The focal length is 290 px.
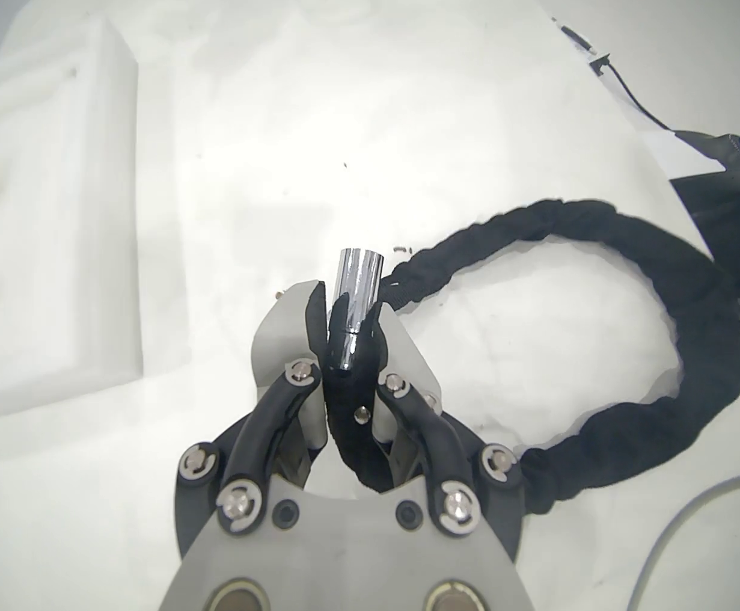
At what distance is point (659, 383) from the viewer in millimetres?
161

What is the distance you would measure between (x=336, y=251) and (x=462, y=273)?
0.080 metres

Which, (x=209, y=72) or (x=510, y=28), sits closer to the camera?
(x=209, y=72)

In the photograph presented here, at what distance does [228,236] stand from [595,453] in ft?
0.799

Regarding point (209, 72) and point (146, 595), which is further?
point (209, 72)

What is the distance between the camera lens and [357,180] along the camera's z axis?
0.200 metres

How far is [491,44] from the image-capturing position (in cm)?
24.6

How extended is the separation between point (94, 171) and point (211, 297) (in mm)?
115

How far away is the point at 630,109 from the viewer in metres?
1.059

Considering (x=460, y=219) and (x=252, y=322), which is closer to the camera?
(x=252, y=322)

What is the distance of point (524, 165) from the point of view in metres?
0.207

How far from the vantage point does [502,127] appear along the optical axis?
21.7 centimetres

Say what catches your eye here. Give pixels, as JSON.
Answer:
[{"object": "thin cable", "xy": [645, 113]}]

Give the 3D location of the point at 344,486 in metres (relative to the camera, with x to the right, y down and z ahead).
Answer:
(-0.013, 0.092, 0.142)

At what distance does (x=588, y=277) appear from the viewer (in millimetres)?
181

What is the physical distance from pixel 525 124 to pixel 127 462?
1.128ft

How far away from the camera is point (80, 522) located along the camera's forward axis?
13.0cm

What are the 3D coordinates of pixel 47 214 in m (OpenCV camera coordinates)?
(-0.193, -0.055, 0.149)
